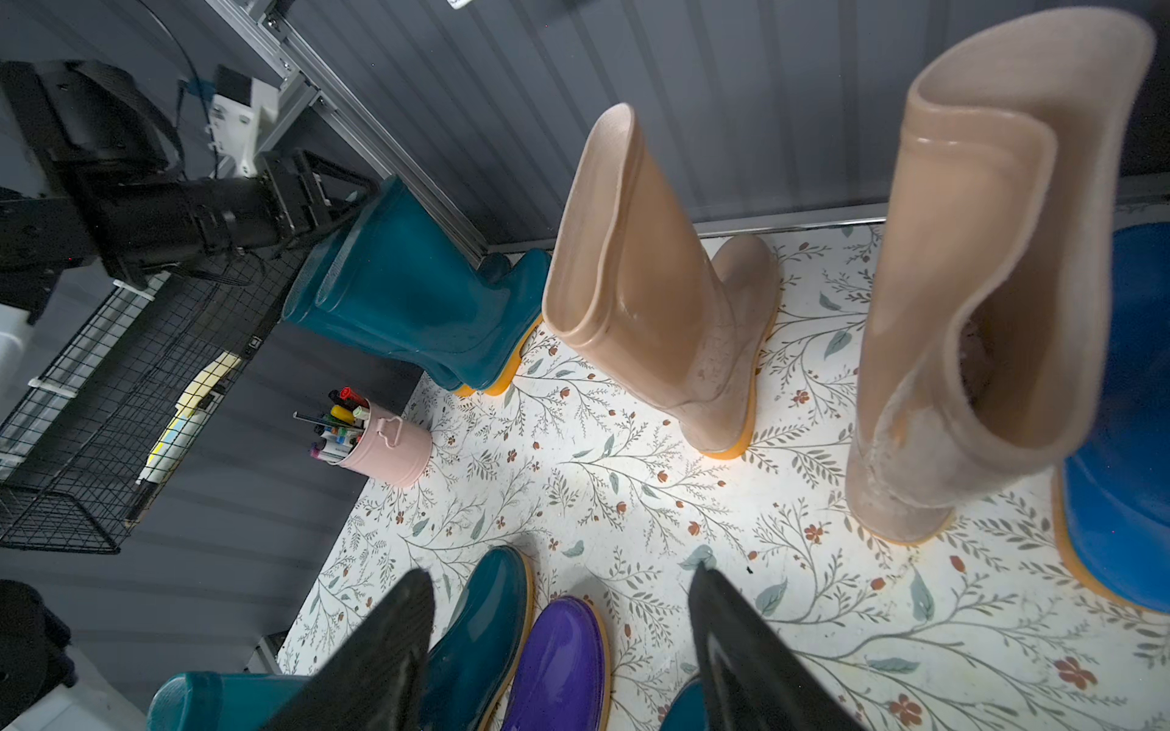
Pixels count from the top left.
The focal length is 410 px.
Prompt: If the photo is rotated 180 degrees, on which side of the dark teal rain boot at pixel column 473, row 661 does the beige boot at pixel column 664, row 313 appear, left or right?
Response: Left.

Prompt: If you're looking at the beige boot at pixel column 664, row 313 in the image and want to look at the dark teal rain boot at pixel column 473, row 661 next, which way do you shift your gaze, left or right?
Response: Left.

